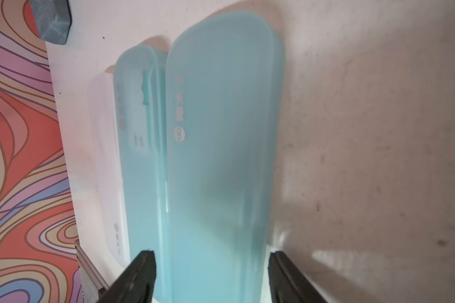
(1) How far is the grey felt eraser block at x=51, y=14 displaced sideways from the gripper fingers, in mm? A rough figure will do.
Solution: Left 238 millimeters
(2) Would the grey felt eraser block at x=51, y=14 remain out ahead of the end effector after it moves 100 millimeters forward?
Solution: Yep
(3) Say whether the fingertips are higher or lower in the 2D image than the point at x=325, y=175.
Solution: Lower
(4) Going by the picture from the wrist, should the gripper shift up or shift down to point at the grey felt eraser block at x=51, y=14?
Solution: Up
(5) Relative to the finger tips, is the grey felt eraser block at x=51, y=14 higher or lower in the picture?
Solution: Higher
